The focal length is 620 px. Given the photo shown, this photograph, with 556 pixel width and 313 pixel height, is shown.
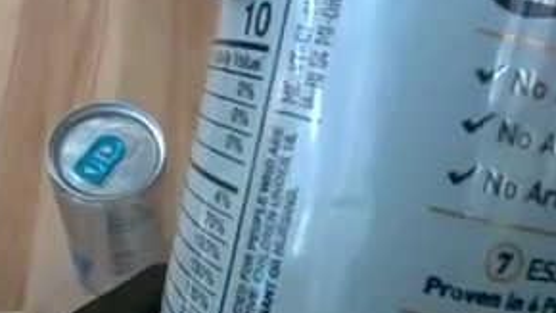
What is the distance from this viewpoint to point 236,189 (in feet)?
0.220

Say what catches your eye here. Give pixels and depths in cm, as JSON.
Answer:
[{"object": "held can", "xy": [440, 181], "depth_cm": 5.9}]

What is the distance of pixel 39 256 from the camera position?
381 mm

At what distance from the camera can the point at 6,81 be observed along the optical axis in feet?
1.464

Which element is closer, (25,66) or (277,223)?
(277,223)

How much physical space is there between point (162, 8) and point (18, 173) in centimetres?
18.3

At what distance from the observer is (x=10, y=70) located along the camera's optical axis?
0.452 metres

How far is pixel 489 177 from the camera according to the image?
0.195 ft

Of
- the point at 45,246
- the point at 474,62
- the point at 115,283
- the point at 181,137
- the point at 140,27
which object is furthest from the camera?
the point at 140,27

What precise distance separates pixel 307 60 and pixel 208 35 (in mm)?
454

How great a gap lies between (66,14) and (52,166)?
0.257 m

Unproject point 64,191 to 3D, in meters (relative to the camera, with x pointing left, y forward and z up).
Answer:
(0.092, 0.267, -0.015)

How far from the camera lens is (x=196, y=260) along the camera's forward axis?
7.1cm

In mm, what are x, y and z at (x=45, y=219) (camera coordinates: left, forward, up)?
(148, 395, -40)

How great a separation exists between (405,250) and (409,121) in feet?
0.041

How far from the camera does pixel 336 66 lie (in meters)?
0.061

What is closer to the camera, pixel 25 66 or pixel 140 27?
pixel 25 66

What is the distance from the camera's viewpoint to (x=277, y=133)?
0.064 metres
